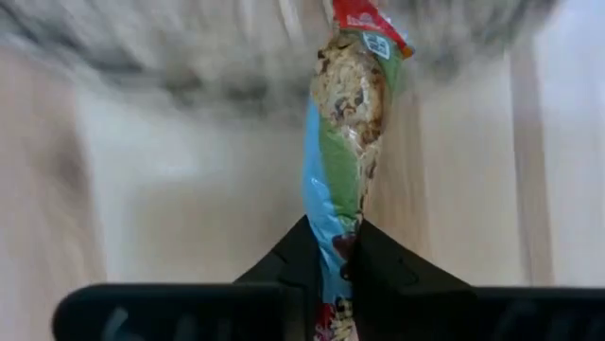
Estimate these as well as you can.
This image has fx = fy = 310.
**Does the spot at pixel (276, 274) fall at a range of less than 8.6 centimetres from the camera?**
Yes.

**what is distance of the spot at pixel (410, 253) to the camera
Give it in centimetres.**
7.3 centimetres.

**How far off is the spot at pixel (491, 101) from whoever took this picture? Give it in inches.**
5.2 inches.

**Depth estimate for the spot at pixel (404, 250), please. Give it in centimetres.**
7.5 centimetres.

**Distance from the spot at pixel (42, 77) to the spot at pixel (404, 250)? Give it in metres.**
0.135 metres.

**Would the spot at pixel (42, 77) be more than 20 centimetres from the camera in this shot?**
No.

